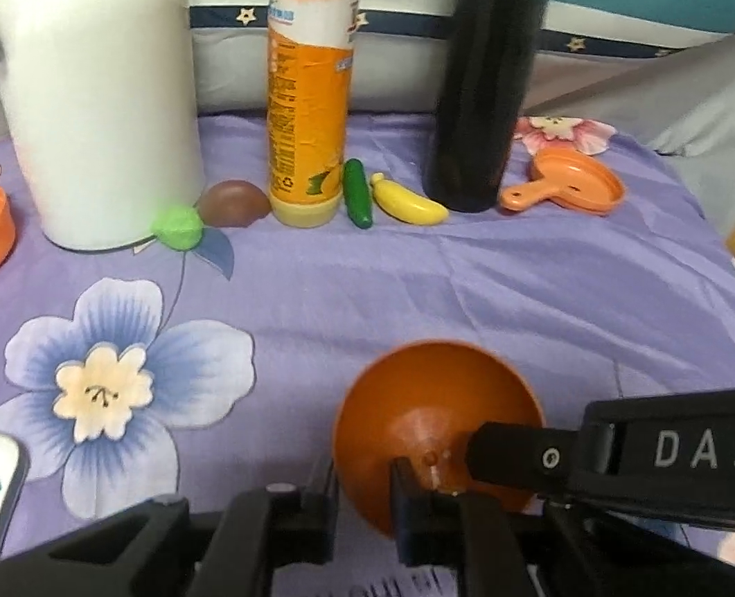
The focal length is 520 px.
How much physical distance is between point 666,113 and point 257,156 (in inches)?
18.01

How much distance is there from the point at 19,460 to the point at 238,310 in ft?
0.537

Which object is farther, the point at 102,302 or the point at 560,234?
the point at 560,234

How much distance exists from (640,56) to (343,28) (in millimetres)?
292

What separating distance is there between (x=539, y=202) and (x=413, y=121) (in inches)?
5.74

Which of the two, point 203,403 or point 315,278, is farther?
point 315,278

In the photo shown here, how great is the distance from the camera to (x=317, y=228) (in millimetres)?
377

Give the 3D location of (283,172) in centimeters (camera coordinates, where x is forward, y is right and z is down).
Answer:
(34.4, -5.7, -8.8)

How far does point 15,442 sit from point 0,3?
26.1 cm

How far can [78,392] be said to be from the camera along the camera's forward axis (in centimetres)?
26.5

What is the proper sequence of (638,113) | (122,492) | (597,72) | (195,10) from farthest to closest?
(638,113), (597,72), (195,10), (122,492)

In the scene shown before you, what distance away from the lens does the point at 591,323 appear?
13.37 inches

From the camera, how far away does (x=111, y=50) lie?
25.5 centimetres

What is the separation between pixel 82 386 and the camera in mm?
269

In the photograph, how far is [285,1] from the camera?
258 millimetres

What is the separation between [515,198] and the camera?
402 millimetres

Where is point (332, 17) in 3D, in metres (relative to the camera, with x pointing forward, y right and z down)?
(0.266, -0.020, -0.163)

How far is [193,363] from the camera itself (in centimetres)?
28.8

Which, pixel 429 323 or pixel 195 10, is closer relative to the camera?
pixel 429 323

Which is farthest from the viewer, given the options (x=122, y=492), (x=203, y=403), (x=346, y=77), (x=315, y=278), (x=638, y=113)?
(x=638, y=113)

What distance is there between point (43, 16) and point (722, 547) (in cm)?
50.3

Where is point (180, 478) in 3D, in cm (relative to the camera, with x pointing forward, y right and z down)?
(24.0, -9.6, 9.1)

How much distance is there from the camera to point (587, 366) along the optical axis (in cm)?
31.3
